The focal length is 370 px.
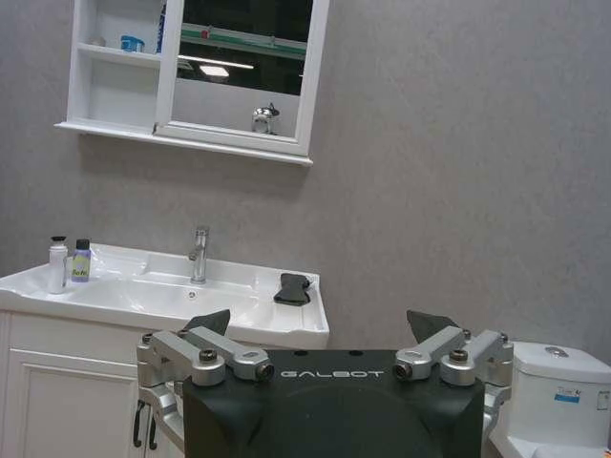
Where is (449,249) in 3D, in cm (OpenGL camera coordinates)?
(51.1, -6.8, -128.9)

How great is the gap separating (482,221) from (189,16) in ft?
3.777

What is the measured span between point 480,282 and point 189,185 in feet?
3.476

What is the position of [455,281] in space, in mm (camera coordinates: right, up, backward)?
(540, -179, -1301)

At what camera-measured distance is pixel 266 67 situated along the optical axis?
3.785 feet

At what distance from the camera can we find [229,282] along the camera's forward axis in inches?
49.74

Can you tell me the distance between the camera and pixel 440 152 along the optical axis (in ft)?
4.105

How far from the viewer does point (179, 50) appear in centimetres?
112.2

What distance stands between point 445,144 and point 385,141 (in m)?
0.203

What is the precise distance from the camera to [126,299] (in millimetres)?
1112

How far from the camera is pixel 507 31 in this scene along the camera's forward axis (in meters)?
1.206

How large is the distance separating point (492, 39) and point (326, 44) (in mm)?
542

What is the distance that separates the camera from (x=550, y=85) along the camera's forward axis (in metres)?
1.226

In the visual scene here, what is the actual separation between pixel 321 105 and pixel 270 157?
272mm

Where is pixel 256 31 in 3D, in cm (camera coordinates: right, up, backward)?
(-13.6, 60.7, -113.5)

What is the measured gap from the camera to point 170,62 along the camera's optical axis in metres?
1.118

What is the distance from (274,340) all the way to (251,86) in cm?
77.2

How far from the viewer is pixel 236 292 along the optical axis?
120.0cm
